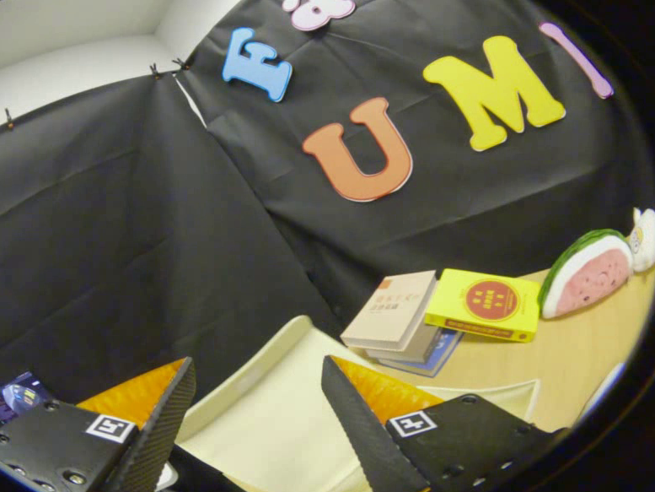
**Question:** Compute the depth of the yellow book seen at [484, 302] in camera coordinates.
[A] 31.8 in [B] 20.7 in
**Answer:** B

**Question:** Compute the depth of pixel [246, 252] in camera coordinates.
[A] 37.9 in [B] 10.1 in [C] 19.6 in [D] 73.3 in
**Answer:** A

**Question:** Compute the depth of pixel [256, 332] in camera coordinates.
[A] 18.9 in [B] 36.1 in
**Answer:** B

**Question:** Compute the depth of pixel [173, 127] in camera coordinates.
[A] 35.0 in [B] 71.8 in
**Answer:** A

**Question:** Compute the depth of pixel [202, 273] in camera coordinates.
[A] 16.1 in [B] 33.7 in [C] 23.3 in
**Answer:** B

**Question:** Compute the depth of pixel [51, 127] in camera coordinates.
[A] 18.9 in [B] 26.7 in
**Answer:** A

